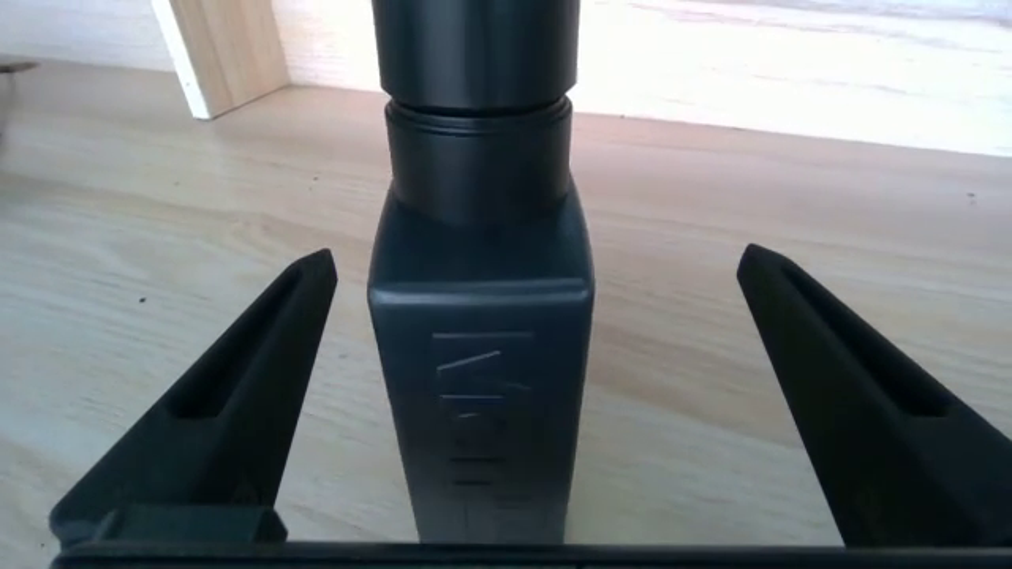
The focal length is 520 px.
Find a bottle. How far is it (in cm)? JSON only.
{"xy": [481, 331], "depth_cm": 7.4}
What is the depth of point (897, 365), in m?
0.081
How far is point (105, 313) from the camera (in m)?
0.221
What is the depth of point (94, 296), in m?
0.231
